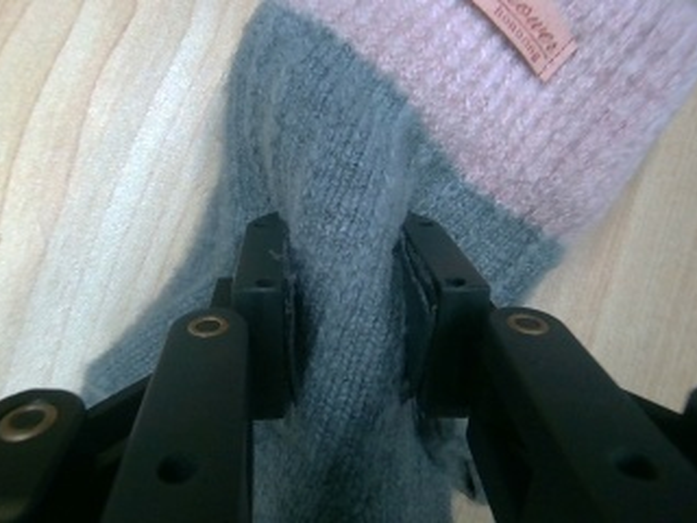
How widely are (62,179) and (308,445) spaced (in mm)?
92

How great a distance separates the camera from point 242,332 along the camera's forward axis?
7.1 centimetres

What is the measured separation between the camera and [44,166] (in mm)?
116

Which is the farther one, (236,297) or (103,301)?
(103,301)

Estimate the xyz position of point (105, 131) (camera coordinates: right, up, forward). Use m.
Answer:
(-0.064, 0.034, 0.119)

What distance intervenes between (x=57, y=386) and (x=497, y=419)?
100mm

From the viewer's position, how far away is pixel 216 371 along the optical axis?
63 mm

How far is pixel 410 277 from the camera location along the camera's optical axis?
91 mm

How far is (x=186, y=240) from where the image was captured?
4.61 inches

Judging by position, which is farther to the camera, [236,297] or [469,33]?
[469,33]

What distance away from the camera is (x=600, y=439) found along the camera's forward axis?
0.180 feet

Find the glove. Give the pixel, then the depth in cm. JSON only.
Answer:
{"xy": [456, 140], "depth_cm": 11.4}

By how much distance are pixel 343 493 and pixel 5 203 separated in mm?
108

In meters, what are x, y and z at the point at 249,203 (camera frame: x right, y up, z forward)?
(-0.023, 0.013, 0.106)

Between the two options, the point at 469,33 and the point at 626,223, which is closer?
the point at 469,33

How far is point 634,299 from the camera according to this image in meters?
0.129

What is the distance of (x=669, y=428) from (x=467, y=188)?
63 mm

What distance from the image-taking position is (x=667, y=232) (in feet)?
0.436
